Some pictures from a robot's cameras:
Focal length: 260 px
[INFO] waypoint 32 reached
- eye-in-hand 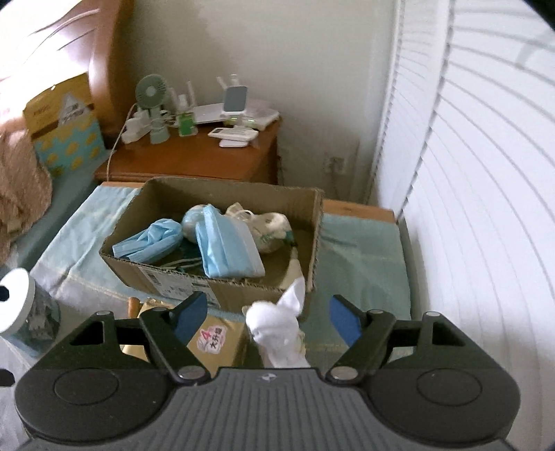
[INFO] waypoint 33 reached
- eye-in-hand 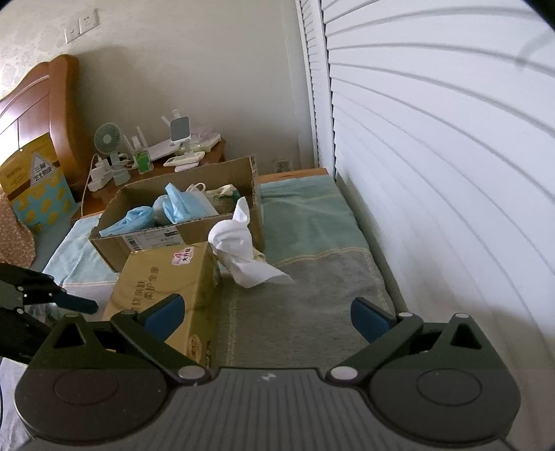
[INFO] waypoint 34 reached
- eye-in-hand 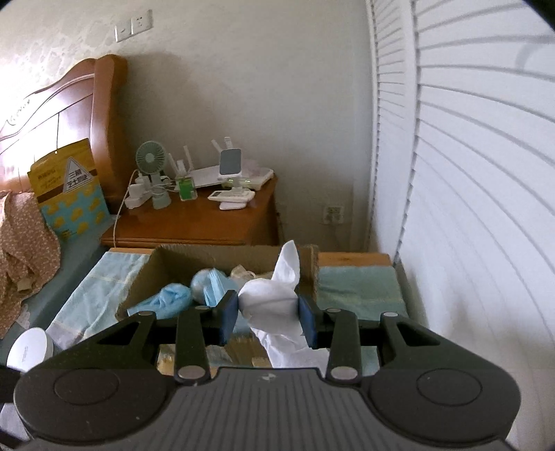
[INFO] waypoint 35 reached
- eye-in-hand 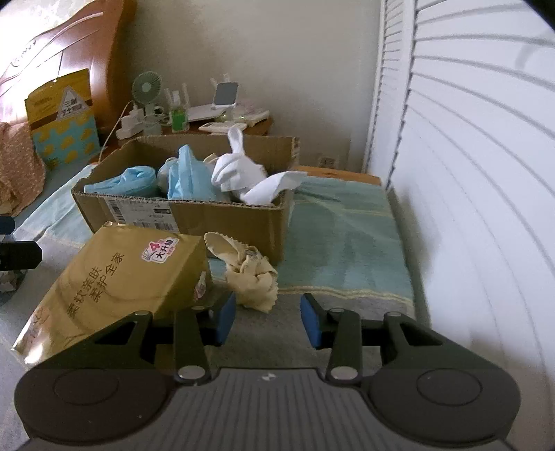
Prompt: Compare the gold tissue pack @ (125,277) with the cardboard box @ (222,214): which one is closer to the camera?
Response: The gold tissue pack.

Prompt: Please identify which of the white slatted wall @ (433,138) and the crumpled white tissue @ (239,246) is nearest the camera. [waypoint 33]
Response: The white slatted wall.

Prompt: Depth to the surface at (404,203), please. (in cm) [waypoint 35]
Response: 29.8 cm.

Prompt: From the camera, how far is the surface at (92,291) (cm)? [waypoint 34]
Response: 39.1 cm.

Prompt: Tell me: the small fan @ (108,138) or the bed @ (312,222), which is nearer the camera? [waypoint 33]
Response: The bed.

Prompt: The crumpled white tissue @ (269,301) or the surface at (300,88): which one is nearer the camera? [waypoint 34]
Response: The crumpled white tissue @ (269,301).

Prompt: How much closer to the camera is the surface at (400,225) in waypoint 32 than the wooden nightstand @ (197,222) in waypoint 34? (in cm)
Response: 28.1 cm.

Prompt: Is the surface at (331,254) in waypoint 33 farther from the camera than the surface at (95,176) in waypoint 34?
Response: No.

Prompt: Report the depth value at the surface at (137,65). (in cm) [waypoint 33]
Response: 70.7 cm.

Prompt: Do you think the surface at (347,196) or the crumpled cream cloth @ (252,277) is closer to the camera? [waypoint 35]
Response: The crumpled cream cloth @ (252,277).

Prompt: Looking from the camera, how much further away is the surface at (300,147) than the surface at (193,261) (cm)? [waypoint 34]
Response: 47.8 cm.

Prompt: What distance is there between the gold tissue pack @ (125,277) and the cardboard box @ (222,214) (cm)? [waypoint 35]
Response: 8.6 cm.

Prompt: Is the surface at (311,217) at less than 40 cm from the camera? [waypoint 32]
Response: Yes.

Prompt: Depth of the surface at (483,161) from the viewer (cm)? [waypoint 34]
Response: 14.9 cm.

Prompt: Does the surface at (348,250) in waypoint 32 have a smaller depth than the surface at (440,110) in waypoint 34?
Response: No.

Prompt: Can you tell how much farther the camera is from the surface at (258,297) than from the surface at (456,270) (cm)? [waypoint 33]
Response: 11.3 cm.

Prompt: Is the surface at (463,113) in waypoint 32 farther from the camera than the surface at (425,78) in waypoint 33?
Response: Yes.

